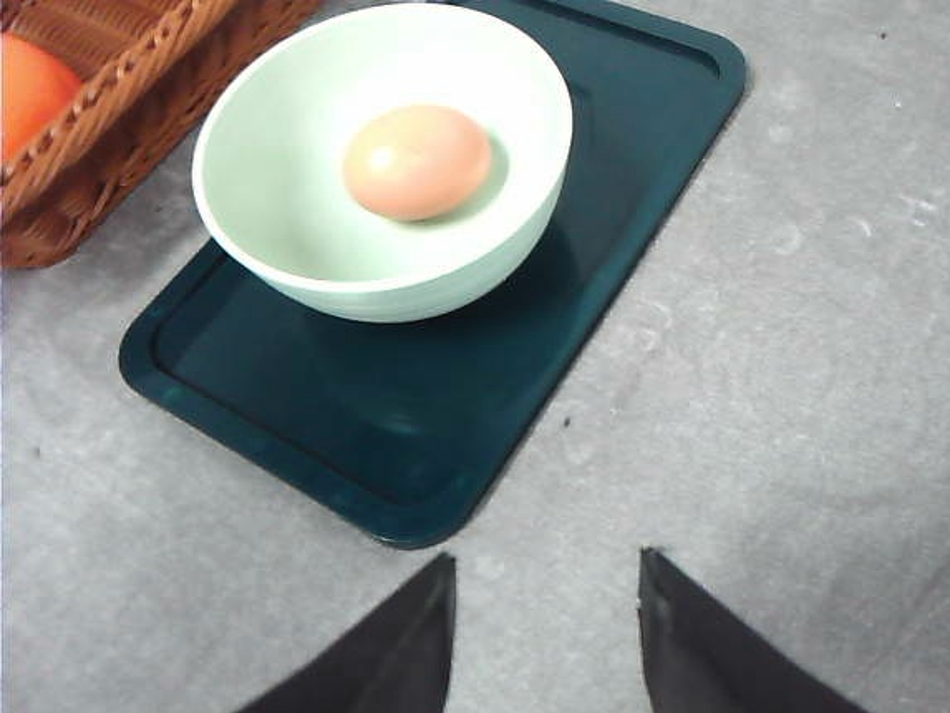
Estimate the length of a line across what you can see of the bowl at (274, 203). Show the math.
True size ≈ 12.8 cm
Edges: (209, 114), (556, 201)
Apparent size = √((556 - 209)² + (201 - 114)²) = 358 px
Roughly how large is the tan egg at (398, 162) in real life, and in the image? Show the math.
True size ≈ 5.7 cm
Edges: (344, 162), (489, 162)
Apparent size = 489 - 344 = 145 px
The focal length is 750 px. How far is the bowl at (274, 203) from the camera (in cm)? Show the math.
Depth = focal length × true size / apparent size = 750 × 12.8 / 358 = 26.8 cm
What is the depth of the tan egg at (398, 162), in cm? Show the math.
Depth = focal length × true size / apparent size = 750 × 5.7 / 145 = 29.5 cm
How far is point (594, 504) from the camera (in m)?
0.263
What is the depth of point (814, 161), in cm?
31.9
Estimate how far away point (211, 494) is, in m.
0.277
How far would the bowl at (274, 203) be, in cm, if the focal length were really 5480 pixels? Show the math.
Depth = focal length × true size / apparent size = 5480 × 12.8 / 358 = 195.9 cm
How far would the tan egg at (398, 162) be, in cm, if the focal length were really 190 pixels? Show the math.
Depth = focal length × true size / apparent size = 190 × 5.7 / 145 = 7.5 cm
